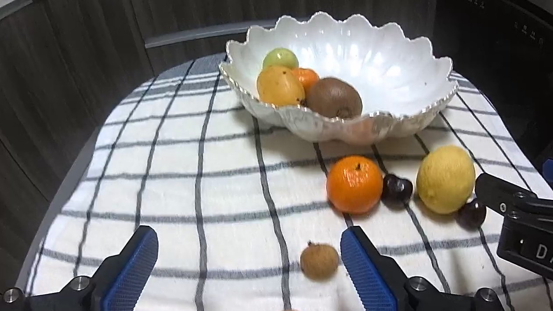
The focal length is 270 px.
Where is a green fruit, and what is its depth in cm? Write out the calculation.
Pixel: (280, 58)
Endpoints: (262, 60), (296, 57)
Apparent span = sqrt((296 - 262)^2 + (60 - 57)^2) = 34 px
Real span ≈ 4.4 cm
Depth = focal length * real span / apparent span = 270 * 4.4 / 34 = 34.9 cm
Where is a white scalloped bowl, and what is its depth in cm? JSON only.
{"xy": [397, 87], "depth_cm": 32.1}
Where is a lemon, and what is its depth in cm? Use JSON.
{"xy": [446, 179], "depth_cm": 16.7}
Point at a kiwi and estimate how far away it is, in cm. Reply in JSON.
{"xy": [334, 98], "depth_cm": 24.5}
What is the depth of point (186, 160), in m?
0.28
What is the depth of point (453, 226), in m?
0.18
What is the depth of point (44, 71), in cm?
75.7
